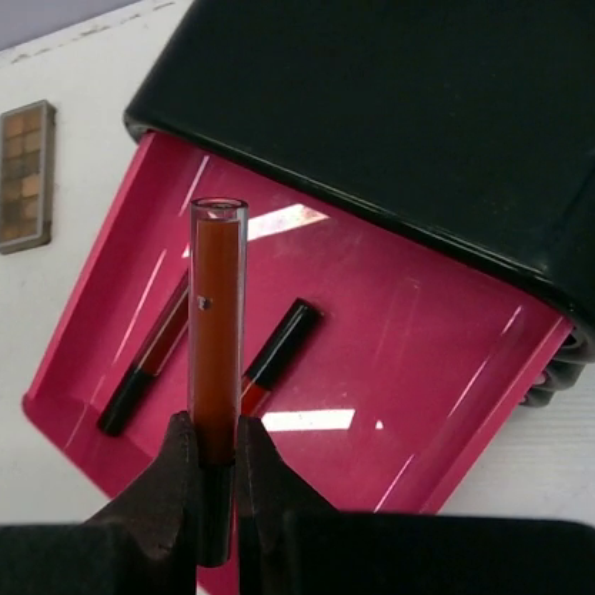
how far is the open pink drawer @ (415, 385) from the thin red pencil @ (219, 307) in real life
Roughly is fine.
0.11 metres

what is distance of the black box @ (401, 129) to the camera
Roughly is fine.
0.17 metres

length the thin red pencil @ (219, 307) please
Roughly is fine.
0.08 metres

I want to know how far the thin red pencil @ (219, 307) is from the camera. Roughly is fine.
0.12 metres

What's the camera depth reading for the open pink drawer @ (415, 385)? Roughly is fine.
0.21 metres

